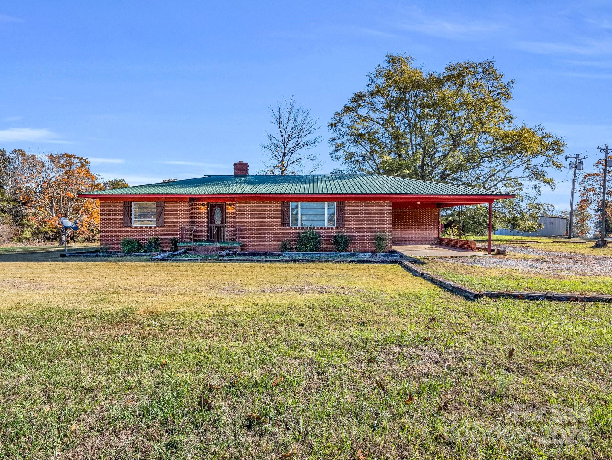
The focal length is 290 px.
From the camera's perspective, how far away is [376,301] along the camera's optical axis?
488 cm

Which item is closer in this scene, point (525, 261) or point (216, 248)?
point (525, 261)

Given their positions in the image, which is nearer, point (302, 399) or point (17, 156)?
point (302, 399)

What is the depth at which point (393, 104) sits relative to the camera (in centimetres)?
2664

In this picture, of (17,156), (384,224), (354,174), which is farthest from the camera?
(17,156)

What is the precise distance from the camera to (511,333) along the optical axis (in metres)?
3.46

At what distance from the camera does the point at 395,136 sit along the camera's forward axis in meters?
26.0

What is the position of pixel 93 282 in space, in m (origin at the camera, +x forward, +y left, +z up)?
(6.48, 4.71, -1.16)

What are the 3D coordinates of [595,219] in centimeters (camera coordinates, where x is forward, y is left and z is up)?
(4103, -4052, 149)

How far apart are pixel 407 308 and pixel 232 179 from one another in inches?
524

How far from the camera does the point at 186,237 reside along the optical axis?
13.7 metres

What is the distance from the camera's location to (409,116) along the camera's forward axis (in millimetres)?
26875

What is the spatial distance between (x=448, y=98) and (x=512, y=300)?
24169 mm

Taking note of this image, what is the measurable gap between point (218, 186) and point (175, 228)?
283 cm

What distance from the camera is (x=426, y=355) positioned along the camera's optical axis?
2.92 meters

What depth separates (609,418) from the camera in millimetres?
2006

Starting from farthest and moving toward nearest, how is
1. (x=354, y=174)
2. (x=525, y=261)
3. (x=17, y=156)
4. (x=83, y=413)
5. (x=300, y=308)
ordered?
(x=17, y=156)
(x=354, y=174)
(x=525, y=261)
(x=300, y=308)
(x=83, y=413)

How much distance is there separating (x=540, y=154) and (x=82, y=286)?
30138 mm

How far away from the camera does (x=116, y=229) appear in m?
13.5

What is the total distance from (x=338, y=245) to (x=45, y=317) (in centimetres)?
1024

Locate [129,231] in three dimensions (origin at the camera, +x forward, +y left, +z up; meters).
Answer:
(13.56, 8.16, -0.05)

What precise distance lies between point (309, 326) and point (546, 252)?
626 inches

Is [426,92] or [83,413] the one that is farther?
[426,92]
